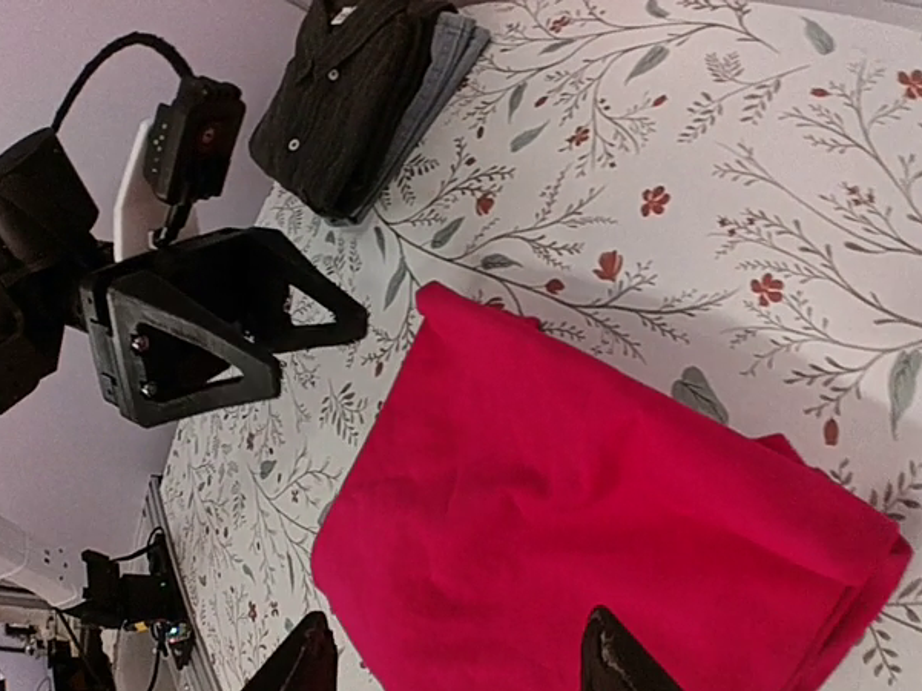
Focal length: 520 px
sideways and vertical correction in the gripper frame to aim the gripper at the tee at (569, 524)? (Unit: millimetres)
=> To line the gripper up with the tee at (569, 524) in its own frame, it should move 47 mm right and 55 mm down.
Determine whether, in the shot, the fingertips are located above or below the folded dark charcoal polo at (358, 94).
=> In the shot, the fingertips are below the folded dark charcoal polo at (358, 94).
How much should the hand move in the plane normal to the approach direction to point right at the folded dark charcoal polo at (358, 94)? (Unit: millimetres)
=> Move the gripper 73 mm left and 123 mm up.
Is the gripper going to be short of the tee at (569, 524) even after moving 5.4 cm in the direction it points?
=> Yes.
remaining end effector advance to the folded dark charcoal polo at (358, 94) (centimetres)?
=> Around 37.3 cm forward.
